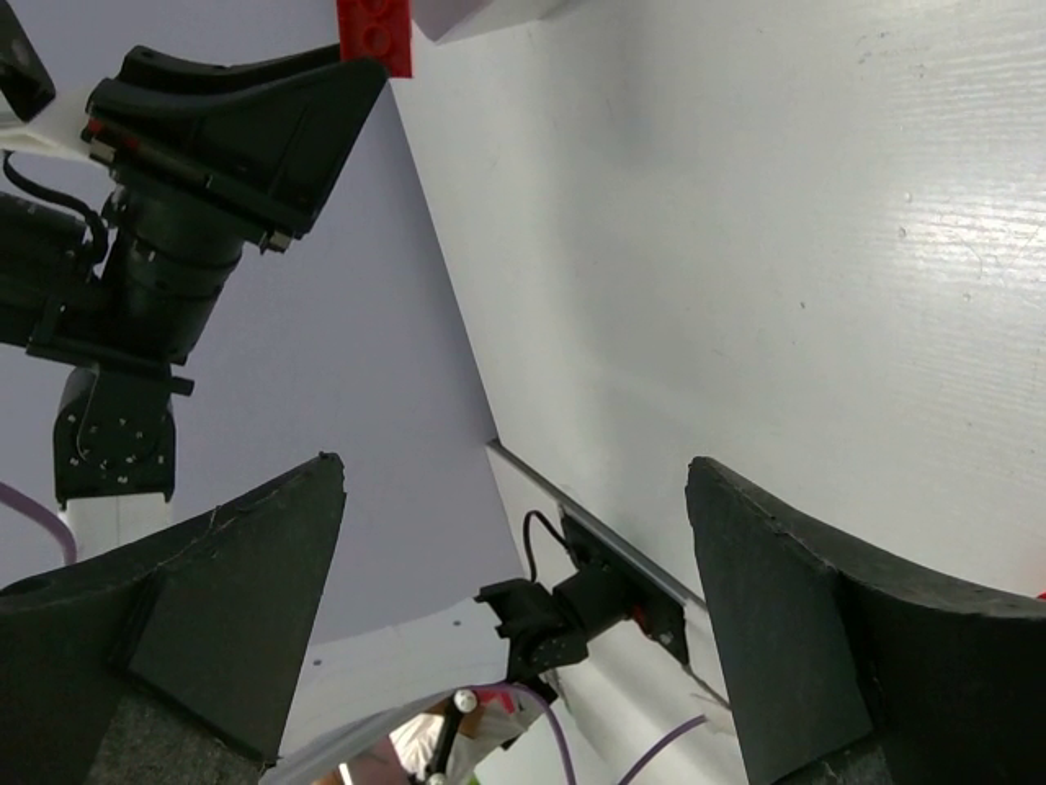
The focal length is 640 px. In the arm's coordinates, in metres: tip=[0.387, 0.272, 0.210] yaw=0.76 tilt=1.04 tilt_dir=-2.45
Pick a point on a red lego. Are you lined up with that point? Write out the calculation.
Red lego: at (371, 25)
Spot straight below the gripper: (1014, 232)
Offset right in the picture ≈ -0.224 m
Offset up in the picture ≈ 0.028 m
Picture right, in the arm's axes = (cos(yaw), sin(yaw)) = (cos(0.76), sin(0.76)) = (0.725, 0.689)
Picture up, in the arm's axes = (-sin(yaw), cos(yaw)) = (-0.689, 0.725)
Move = offset right × picture right + offset up × picture up = -0.224 × (0.725, 0.689) + 0.028 × (-0.689, 0.725) = (-0.182, -0.134) m
New position = tip + move = (0.387, 0.272) + (-0.182, -0.134) = (0.205, 0.138) m
Length of the move = √((-0.182)² + (-0.134)²) = 0.226 m
Lined up (within 0.02 m)? 0.226 ≥ 0.02, so no
